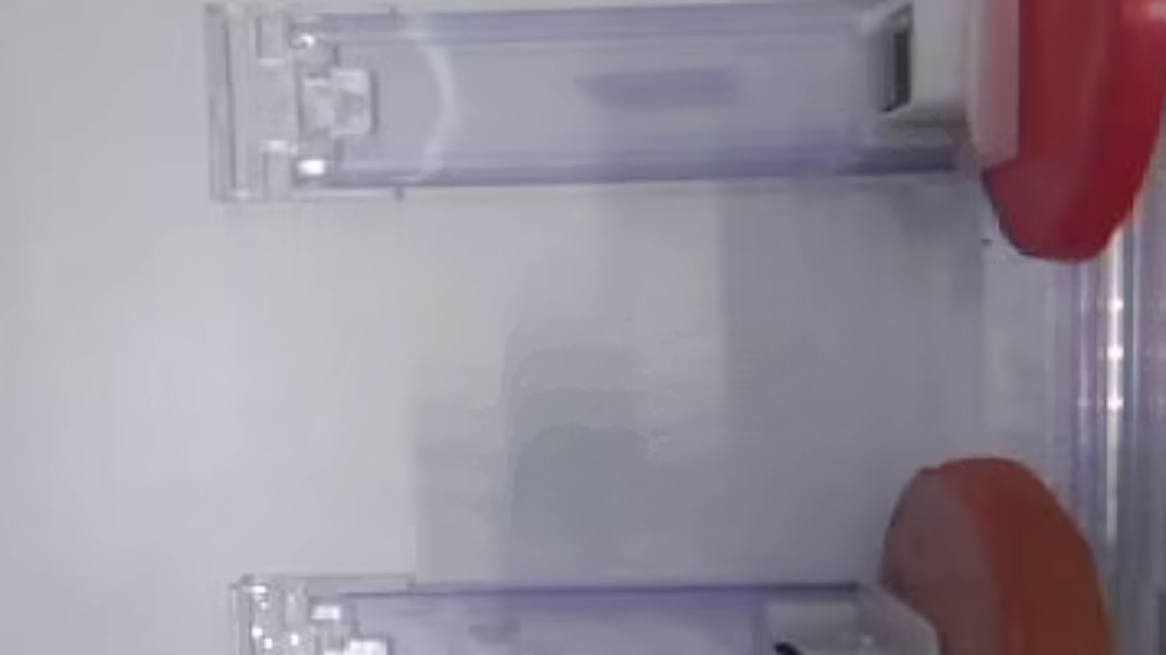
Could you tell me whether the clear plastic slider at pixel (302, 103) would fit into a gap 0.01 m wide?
No
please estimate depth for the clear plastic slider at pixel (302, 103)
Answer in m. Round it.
0.32
